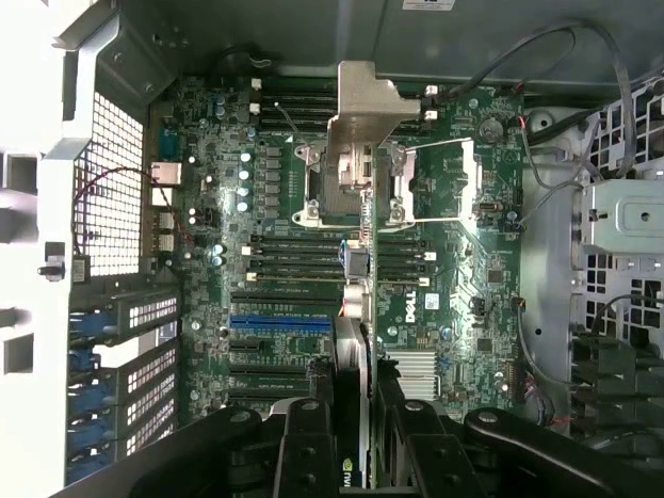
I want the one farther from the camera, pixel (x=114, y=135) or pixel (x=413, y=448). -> pixel (x=114, y=135)
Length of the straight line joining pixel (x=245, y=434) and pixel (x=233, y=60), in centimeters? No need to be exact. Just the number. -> 31
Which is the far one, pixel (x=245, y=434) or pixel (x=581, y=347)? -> pixel (x=581, y=347)
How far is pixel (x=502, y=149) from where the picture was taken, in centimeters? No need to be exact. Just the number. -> 36
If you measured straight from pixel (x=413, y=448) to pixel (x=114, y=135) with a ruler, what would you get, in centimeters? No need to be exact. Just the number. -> 27
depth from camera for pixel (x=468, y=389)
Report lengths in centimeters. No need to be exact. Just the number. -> 35
